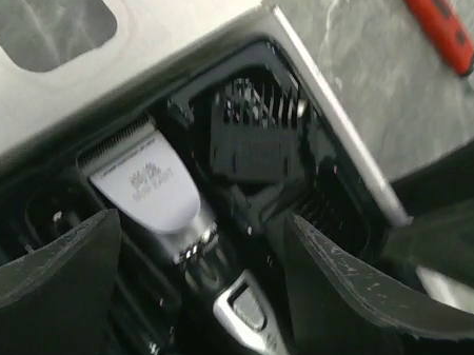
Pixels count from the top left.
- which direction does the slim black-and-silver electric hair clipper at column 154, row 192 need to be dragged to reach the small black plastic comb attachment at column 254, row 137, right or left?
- right
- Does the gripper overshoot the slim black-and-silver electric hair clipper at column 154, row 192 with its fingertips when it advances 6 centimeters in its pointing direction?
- yes
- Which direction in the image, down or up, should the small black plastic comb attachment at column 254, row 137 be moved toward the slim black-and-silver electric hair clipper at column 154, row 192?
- down
